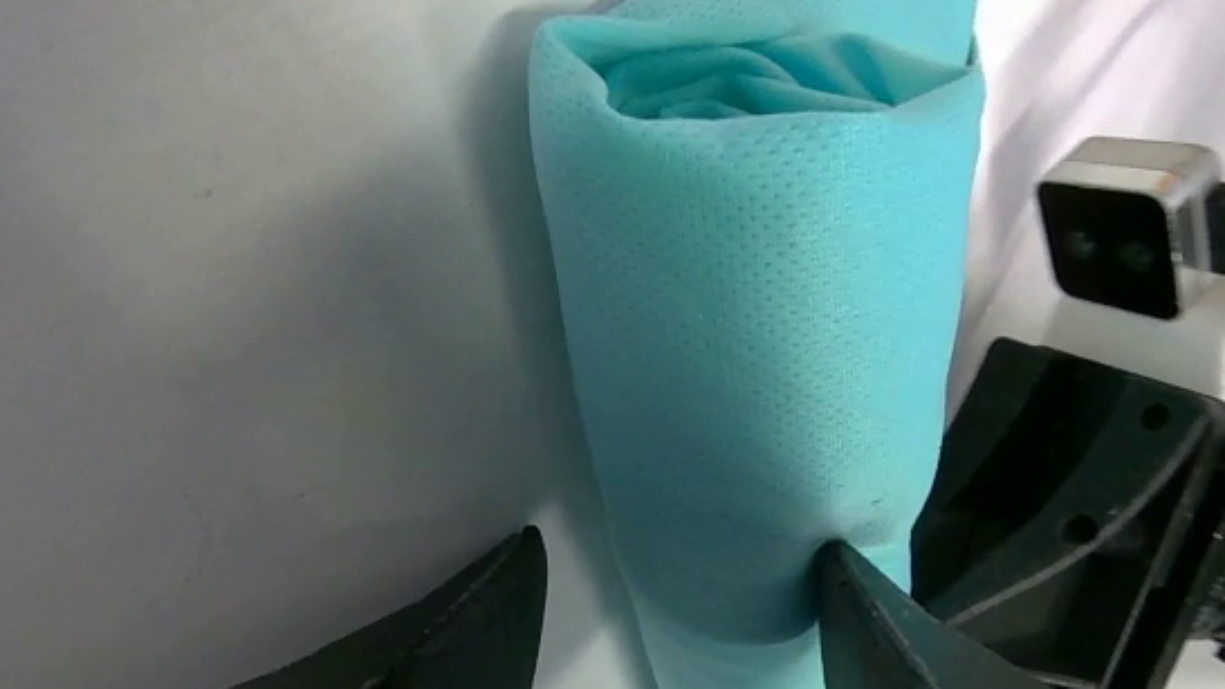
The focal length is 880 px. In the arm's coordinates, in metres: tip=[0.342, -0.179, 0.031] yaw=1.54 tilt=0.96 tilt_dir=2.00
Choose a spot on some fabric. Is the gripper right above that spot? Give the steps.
Fabric: pixel (754, 133)
Going straight down, the gripper lands at: (679, 558)
Offset right in the picture: about -0.004 m
Offset up in the picture: about 0.071 m
Picture right, in the arm's axes = (cos(yaw), sin(yaw)) = (cos(1.54), sin(1.54)) = (0.031, 1.000)
Picture up, in the arm's axes = (-sin(yaw), cos(yaw)) = (-1.000, 0.031)
Move = offset right * picture right + offset up * picture up = -0.004 * (0.031, 1.000) + 0.071 * (-1.000, 0.031) = (-0.071, -0.002) m
Target = tip + move = (0.342, -0.179) + (-0.071, -0.002) = (0.271, -0.181) m
Distance to move = sqrt((-0.071)^2 + (-0.002)^2) = 0.071 m
Lined up (within 0.02 m)? 0.071 >= 0.02, so no
